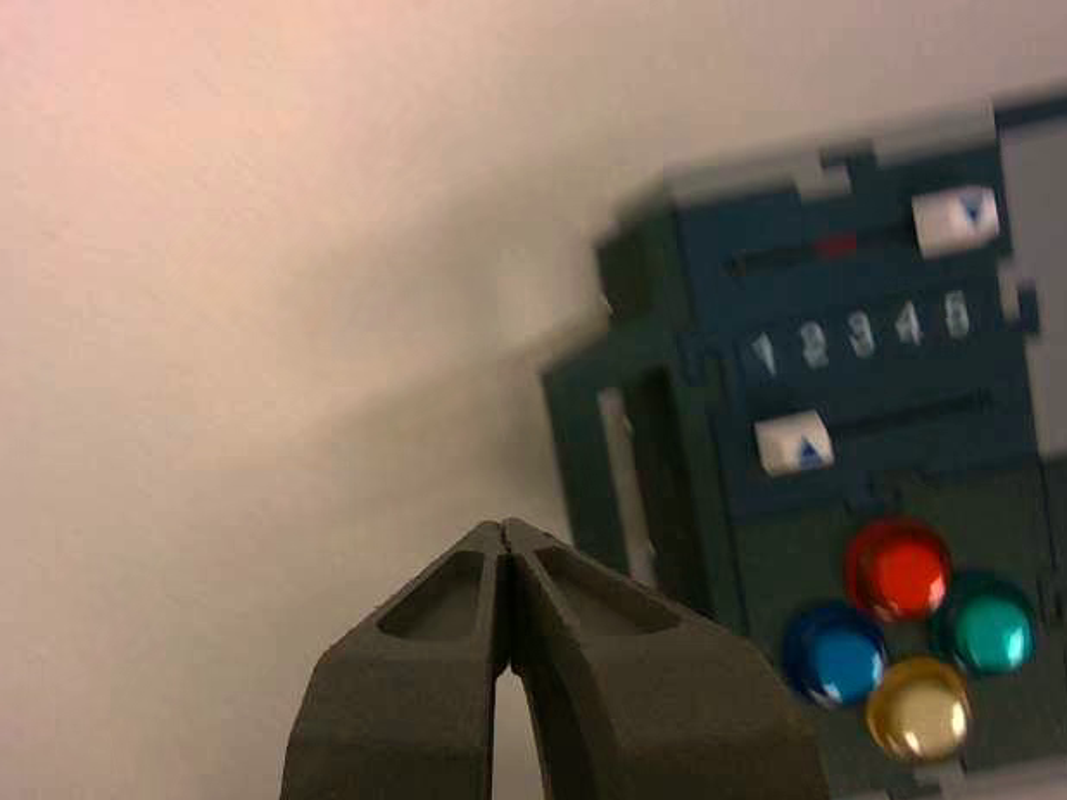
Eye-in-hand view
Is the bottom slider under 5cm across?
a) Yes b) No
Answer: a
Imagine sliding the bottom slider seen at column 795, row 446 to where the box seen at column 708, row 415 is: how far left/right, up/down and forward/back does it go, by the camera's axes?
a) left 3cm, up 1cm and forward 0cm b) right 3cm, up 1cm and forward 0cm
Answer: a
